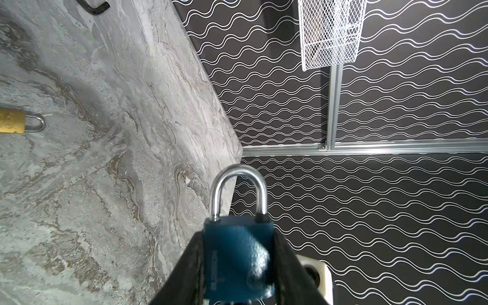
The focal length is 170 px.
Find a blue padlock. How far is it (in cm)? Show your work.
Pixel: (238, 237)
Opposite edges: (202, 234), (273, 232)
Size in the image = √((273 − 202)² + (234 − 232)²) = 71 px
Physical size ≈ 3.5 cm
Depth = focal length × physical size / size in the image = 170 × 3.5 / 71 = 8.4 cm
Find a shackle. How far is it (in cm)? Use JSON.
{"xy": [238, 169], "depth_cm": 9.0}
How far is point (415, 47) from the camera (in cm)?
43.3
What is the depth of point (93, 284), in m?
0.260
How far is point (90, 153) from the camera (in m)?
0.261
